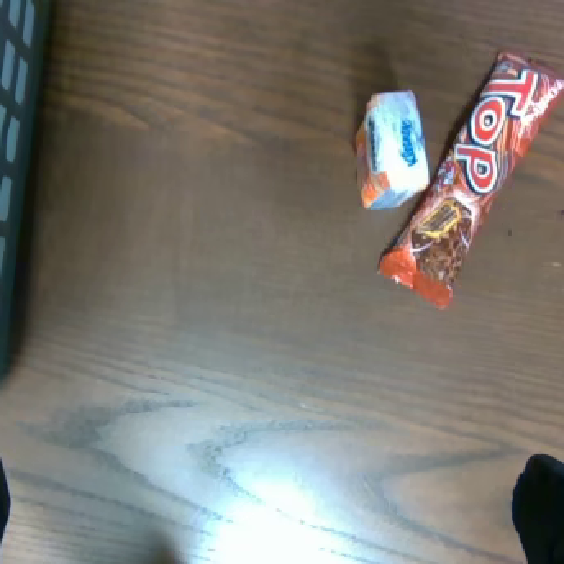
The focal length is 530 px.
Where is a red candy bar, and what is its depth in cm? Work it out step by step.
Pixel: (422, 261)
Edge pixels: (411, 288), (532, 61)
Size in pixels = sqrt((532 - 411)^2 + (288 - 61)^2) = 257 px
Real size ≈ 16.7 cm
Distance = focal length * real size / size in pixels = 530 * 16.7 / 257 = 34.4 cm
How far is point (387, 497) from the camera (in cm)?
35.9
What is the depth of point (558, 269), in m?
0.357
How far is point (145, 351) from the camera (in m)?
0.367
